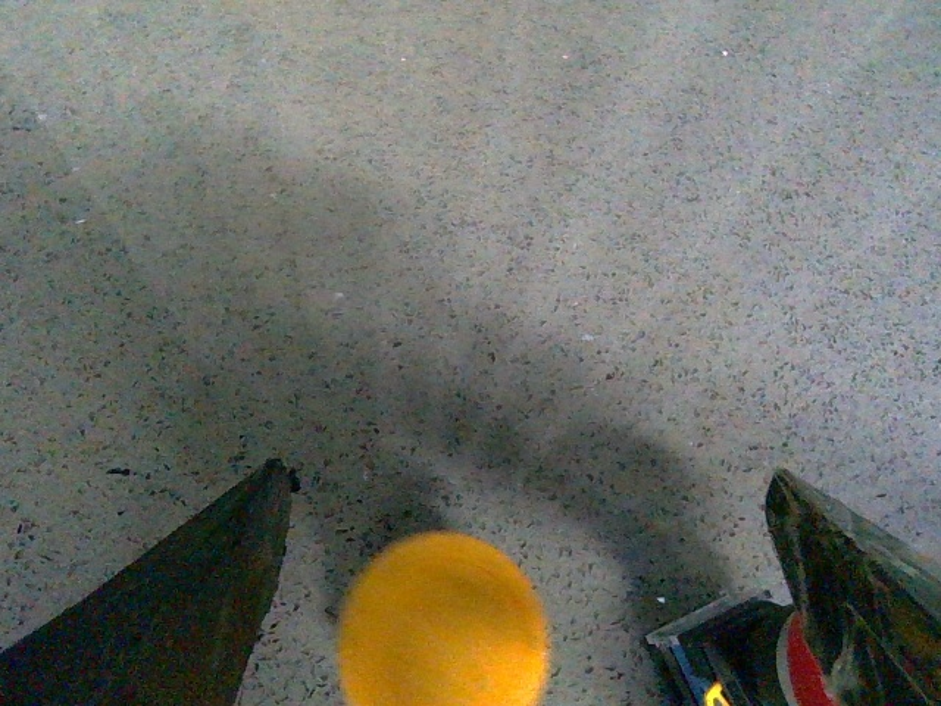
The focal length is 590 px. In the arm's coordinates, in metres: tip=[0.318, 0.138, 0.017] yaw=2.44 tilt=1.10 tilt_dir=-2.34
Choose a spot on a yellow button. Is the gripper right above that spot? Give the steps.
Yellow button: at (443, 618)
Where the gripper would land: (454, 587)
Gap right in the image ≈ -0.011 m
Gap up in the image ≈ -0.020 m
Image right, in the arm's axes = (cos(yaw), sin(yaw)) = (cos(2.44), sin(2.44)) = (-0.764, 0.645)
Image up, in the arm's axes = (-sin(yaw), cos(yaw)) = (-0.645, -0.764)
Move = gap right × image right + gap up × image up = -0.011 × (-0.764, 0.645) + (-0.020) × (-0.645, -0.764) = (0.021, 0.008) m
Target = tip + move = (0.318, 0.138) + (0.021, 0.008) = (0.339, 0.146) m
Length of the move = √(0.021² + 0.008²) = 0.022 m
Lined up (within 0.02 m)? 0.022 ≥ 0.02, so no
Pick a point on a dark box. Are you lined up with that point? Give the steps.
Dark box: at (730, 655)
Where the gripper would land: (454, 587)
Gap right in the image ≈ 0.064 m
Gap up in the image ≈ -0.021 m
Image right, in the arm's axes = (cos(yaw), sin(yaw)) = (cos(2.44), sin(2.44)) = (-0.764, 0.645)
Image up, in the arm's axes = (-sin(yaw), cos(yaw)) = (-0.645, -0.764)
Move = gap right × image right + gap up × image up = 0.064 × (-0.764, 0.645) + (-0.021) × (-0.645, -0.764) = (-0.035, 0.057) m
Target = tip + move = (0.318, 0.138) + (-0.035, 0.057) = (0.283, 0.195) m
Length of the move = √((-0.035)² + 0.057²) = 0.067 m
Lined up (within 0.02 m)? 0.067 ≥ 0.02, so no
